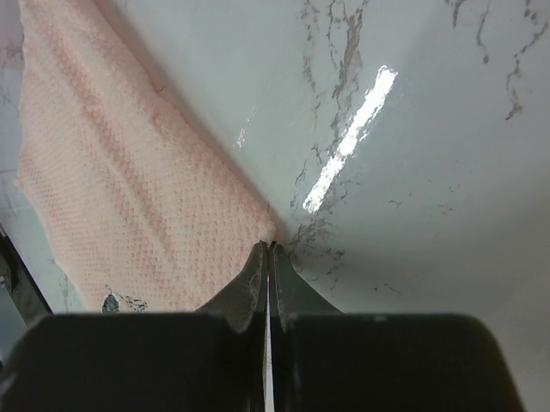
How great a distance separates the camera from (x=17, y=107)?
0.326 metres

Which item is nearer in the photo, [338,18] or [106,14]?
[338,18]

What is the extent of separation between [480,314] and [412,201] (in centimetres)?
4.1

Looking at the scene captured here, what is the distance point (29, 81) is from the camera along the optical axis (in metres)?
0.258

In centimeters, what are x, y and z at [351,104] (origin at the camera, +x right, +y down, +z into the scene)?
(2.7, -3.5, 11.5)

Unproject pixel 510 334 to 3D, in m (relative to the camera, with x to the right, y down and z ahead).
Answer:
(0.072, 0.039, 0.101)

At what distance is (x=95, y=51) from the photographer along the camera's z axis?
0.187 meters

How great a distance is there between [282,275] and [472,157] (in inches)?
2.61

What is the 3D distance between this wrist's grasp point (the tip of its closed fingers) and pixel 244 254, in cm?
1.5

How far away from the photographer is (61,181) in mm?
274

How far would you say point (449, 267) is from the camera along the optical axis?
10.8cm

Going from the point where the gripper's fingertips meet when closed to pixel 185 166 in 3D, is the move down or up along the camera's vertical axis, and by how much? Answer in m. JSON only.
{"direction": "up", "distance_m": 0.041}

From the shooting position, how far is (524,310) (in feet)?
0.318

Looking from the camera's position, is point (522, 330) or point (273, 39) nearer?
point (522, 330)

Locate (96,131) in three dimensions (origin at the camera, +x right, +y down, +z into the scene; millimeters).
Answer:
(-112, -48, 211)

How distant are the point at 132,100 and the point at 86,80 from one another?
0.182 feet

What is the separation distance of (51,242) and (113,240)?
0.455ft

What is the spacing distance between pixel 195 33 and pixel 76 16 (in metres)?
0.092

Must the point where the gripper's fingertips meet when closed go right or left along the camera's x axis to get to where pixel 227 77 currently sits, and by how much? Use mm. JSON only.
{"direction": "left", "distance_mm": 18}

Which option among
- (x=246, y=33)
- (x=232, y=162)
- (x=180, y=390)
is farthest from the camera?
(x=232, y=162)

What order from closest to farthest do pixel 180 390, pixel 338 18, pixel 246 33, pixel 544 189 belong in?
pixel 180 390, pixel 544 189, pixel 338 18, pixel 246 33

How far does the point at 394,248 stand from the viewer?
11.7 cm

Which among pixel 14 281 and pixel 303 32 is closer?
pixel 303 32

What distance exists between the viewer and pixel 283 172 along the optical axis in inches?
5.53

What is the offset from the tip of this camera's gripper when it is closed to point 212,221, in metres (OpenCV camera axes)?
(-0.028, -0.013, 0.017)

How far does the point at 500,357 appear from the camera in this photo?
3.3 cm

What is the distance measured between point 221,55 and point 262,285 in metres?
0.103
